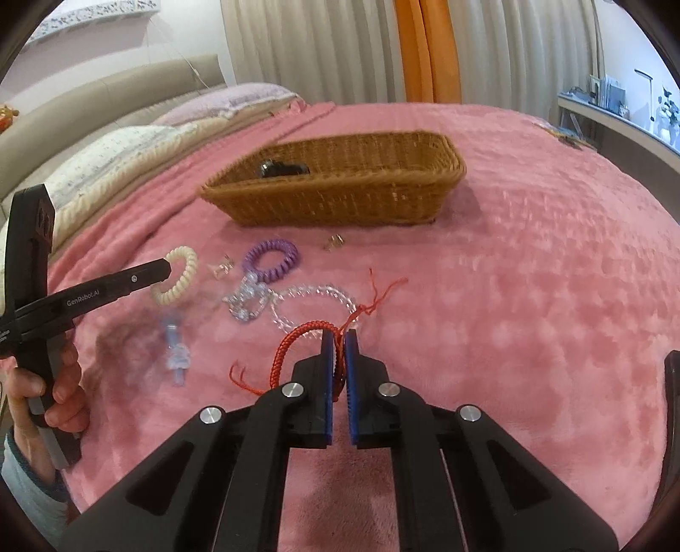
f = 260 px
farthest of the spot at (474, 426) and the spot at (307, 54):
spot at (307, 54)
the spot at (343, 274) depth value (millimeters):
207
farther from viewpoint the spot at (321, 423) vs the spot at (344, 469):
spot at (344, 469)
distance from camera to the spot at (550, 342) (millimeters):
126
